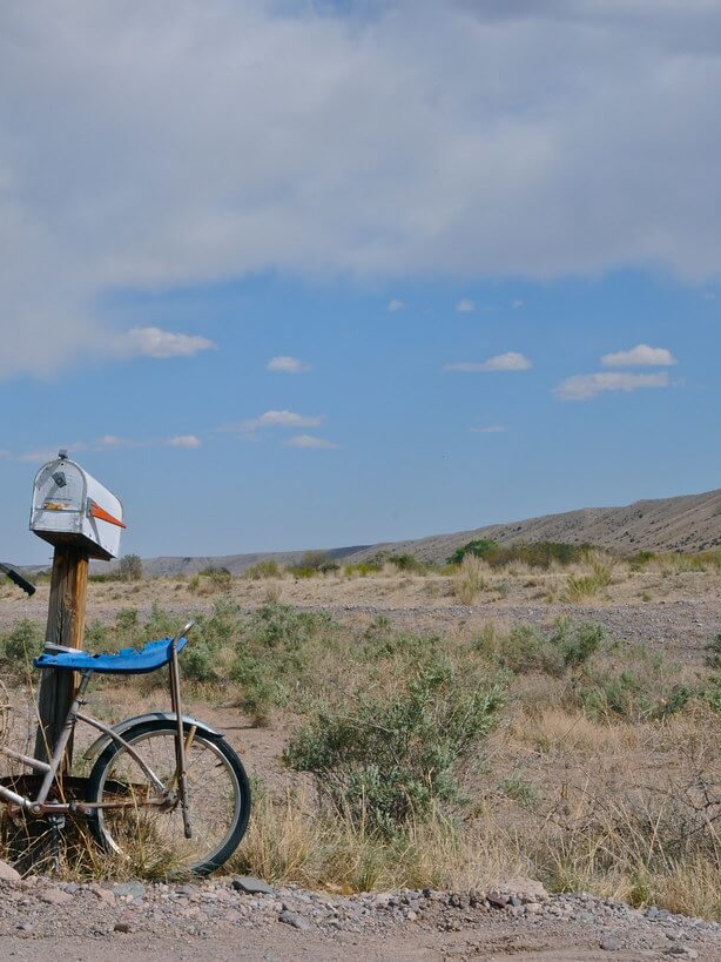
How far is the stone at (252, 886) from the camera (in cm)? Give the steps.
Endpoints: (231, 883), (273, 889)
True size ≈ 21.2 cm
Size in pixels = √((273 - 231)² + (889 - 883)²) = 42 px
Focal length ≈ 1230 px
Distance from the camera = focal length × true size / size in pixels = 1230 × 21.2 / 42 = 620.9 cm
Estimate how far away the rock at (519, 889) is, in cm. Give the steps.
Endpoints: (497, 885), (548, 895)
True size ≈ 25.9 cm
Size in pixels = √((548 - 497)² + (895 - 885)²) = 52 px
Distance from the camera = focal length × true size / size in pixels = 1230 × 25.9 / 52 = 612.6 cm
